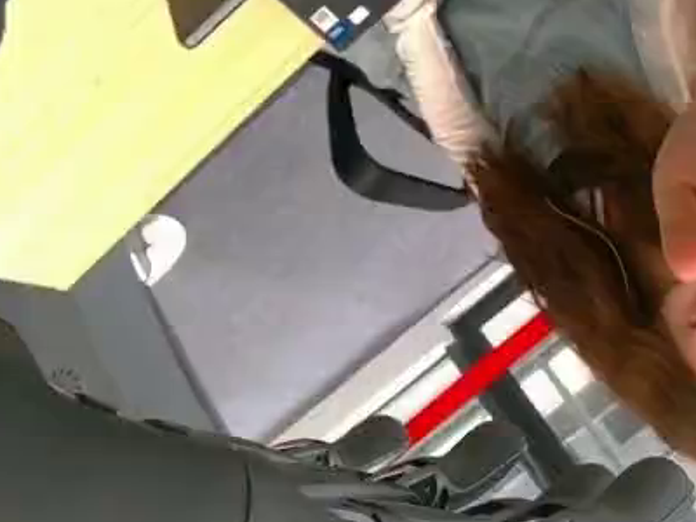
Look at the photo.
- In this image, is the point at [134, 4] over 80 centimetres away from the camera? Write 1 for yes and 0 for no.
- 0
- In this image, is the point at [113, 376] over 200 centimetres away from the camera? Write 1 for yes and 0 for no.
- 0
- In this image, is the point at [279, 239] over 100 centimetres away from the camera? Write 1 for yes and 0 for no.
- 1
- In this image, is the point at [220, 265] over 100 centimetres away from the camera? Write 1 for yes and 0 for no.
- 1
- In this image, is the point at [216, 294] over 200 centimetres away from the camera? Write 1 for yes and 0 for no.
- 1
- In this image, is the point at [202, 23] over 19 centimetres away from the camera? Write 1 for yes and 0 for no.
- 1
